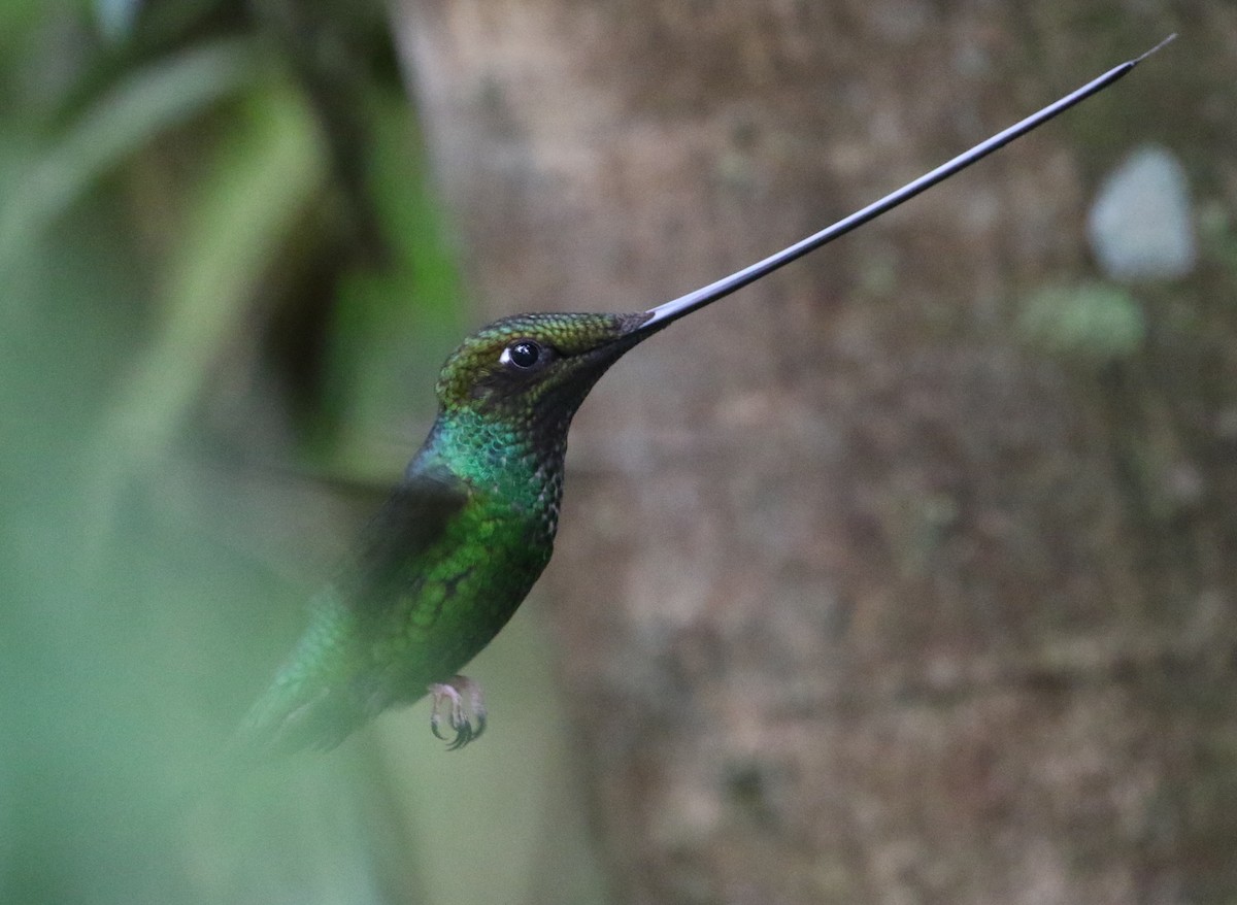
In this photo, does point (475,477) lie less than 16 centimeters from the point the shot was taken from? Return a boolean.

False

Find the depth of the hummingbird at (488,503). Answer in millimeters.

363 millimeters

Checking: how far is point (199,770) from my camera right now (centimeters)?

30.6 centimeters

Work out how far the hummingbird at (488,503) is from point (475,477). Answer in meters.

0.006 meters

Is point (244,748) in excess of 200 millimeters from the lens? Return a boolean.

True

